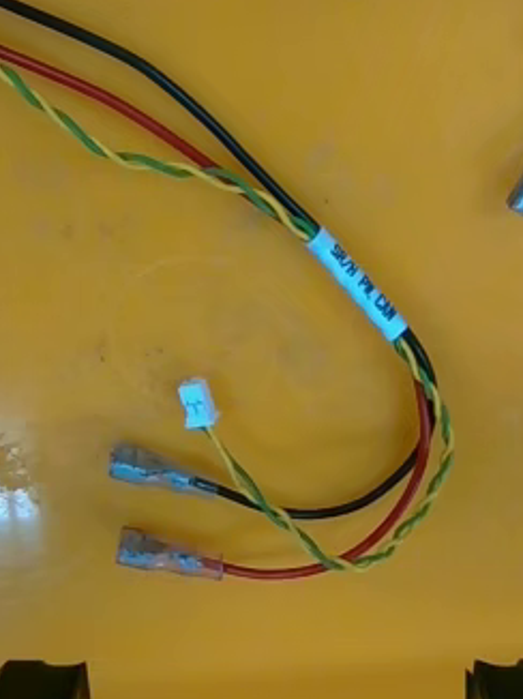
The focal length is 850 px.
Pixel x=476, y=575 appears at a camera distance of 187 millimeters.
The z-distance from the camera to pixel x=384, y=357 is 158 millimeters.
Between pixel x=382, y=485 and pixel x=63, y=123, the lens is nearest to pixel x=63, y=123.
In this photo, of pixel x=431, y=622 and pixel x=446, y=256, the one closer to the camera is pixel x=446, y=256.
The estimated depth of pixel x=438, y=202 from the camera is 143 millimeters.
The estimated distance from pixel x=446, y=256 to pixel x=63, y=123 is 69 millimeters.
